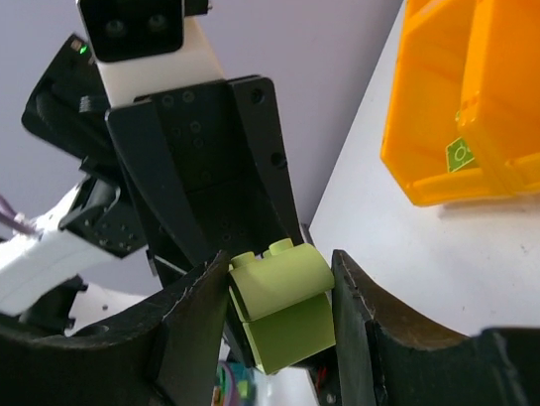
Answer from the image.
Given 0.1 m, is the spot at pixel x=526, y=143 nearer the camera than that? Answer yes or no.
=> no
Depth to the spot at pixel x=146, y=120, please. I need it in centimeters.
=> 17.2 cm
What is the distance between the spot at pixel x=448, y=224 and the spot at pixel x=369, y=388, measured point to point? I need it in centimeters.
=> 34.5 cm
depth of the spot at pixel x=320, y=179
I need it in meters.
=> 0.771 m
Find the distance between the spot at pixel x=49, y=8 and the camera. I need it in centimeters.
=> 60.4 cm
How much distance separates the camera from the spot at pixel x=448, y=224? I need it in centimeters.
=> 37.8 cm
